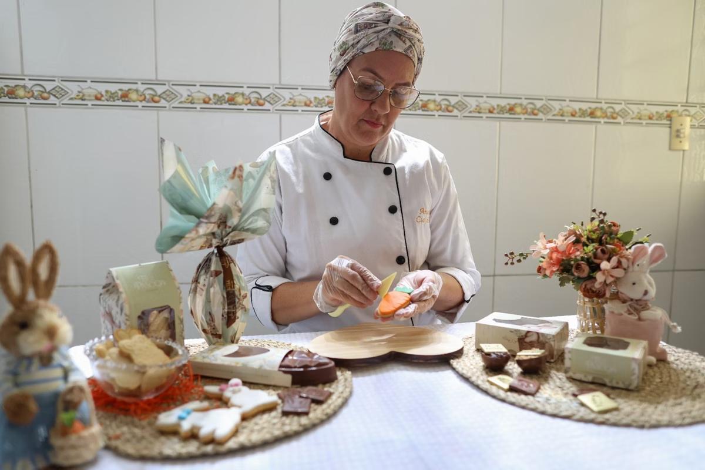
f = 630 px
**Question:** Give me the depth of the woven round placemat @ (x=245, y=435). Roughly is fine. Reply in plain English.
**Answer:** Close to 94 cm.

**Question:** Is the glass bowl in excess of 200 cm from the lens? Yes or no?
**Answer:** no

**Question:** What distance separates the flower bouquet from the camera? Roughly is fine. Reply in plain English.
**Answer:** About 124 cm from the camera.

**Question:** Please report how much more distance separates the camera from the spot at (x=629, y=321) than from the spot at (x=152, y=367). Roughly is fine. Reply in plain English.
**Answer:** Around 20 cm deeper.

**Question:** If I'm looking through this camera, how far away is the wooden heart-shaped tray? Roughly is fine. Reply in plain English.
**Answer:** Maybe 127 cm.

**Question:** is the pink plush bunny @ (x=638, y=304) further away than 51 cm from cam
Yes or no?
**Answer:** yes

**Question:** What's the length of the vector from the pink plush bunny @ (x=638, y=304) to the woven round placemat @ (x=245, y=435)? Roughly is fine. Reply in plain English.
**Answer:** I'd say 76 cm.

